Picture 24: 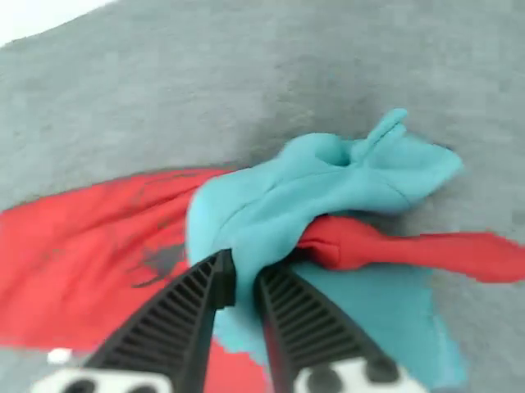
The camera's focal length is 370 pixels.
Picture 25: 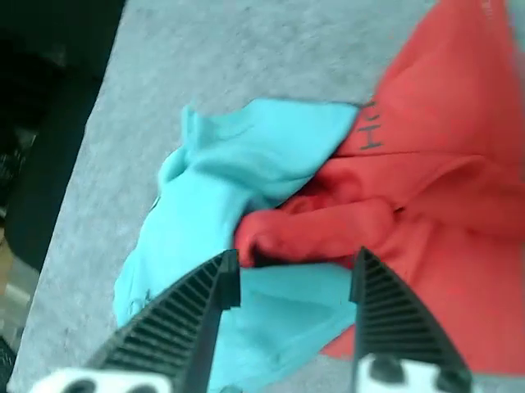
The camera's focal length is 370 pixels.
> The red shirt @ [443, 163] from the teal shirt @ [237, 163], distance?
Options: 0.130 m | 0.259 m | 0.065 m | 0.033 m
0.130 m
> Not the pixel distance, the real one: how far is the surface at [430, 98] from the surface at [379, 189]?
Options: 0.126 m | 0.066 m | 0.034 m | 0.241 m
0.066 m
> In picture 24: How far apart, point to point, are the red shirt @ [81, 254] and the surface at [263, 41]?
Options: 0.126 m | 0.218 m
0.218 m
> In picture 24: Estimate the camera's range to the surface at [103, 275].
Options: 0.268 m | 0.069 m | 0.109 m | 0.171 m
0.268 m
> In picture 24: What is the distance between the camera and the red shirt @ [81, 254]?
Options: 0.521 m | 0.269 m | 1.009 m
0.269 m
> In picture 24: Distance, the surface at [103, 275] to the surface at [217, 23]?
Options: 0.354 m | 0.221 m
0.221 m
